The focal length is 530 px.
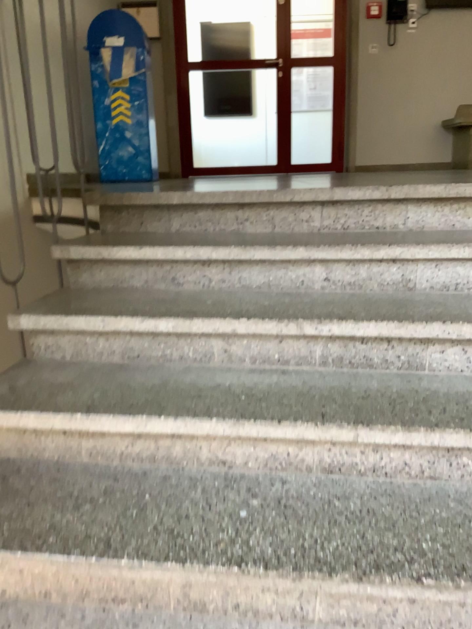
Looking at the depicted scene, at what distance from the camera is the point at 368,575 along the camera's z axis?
1.02 m

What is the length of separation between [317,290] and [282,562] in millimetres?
907

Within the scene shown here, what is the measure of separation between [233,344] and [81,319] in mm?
481

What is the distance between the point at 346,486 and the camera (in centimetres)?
126

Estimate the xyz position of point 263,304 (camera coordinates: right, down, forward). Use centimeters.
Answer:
(9, -1, 166)

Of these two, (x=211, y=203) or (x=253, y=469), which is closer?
(x=253, y=469)

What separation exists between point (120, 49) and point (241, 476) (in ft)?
10.2

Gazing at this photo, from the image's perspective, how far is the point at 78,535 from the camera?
1.14m

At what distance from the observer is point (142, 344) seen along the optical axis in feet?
5.31

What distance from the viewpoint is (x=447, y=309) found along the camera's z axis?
5.20 feet

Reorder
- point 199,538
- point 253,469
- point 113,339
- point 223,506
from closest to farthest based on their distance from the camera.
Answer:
point 199,538 < point 223,506 < point 253,469 < point 113,339

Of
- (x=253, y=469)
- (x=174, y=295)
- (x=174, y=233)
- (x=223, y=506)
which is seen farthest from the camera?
(x=174, y=233)

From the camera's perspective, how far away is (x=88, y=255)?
6.30ft

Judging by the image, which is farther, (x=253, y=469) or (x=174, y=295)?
(x=174, y=295)

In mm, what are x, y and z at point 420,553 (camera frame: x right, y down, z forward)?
(372, 492, 1054)

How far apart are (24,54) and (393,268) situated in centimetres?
240

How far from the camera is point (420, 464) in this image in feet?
4.18

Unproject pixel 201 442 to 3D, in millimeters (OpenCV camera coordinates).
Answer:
(-86, 346, 1350)

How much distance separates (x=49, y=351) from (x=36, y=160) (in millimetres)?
1703

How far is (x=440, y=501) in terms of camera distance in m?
1.20

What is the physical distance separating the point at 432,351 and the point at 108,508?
0.96m

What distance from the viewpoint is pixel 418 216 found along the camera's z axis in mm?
1882

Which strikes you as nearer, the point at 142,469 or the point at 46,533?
the point at 46,533
